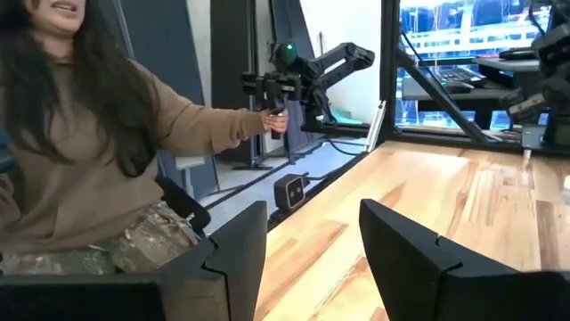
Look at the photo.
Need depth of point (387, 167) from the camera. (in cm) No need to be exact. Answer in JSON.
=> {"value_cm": 61}
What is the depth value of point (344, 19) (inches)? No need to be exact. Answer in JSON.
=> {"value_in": 123}
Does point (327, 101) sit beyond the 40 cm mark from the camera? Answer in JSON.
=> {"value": true}
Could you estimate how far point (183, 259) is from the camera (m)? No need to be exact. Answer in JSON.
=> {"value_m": 0.06}
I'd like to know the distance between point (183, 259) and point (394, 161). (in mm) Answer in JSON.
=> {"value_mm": 625}
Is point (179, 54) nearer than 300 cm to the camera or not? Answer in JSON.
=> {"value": true}
